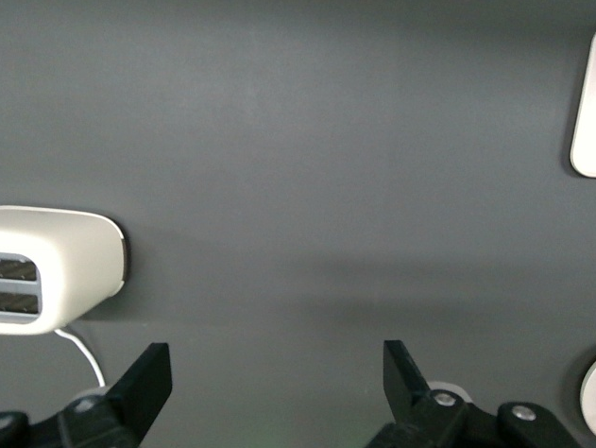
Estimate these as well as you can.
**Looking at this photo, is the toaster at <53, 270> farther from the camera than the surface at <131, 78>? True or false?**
False.

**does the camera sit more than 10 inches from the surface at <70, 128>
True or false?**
True.

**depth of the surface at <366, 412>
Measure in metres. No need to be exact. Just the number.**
0.63

